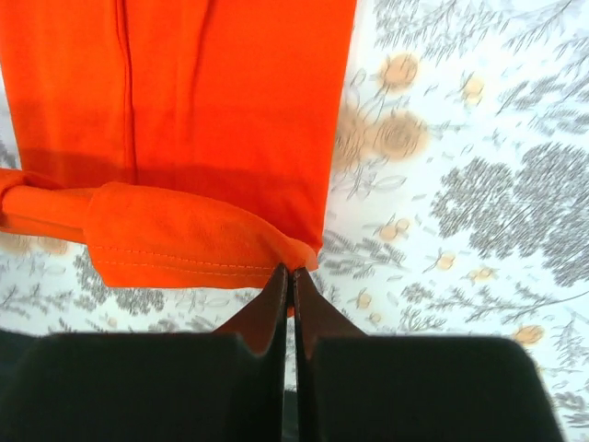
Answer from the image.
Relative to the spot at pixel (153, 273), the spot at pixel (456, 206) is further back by 0.072 m.
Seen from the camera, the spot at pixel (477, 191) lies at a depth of 0.238 m.
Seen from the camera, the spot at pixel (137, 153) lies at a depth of 0.257 m.
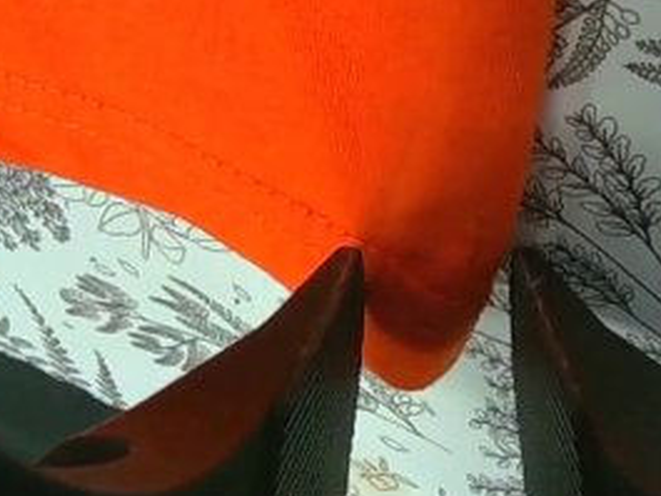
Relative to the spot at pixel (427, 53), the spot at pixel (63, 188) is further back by 0.095 m.
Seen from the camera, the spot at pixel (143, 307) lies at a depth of 0.234 m.
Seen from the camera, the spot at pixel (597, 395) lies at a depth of 0.088 m.
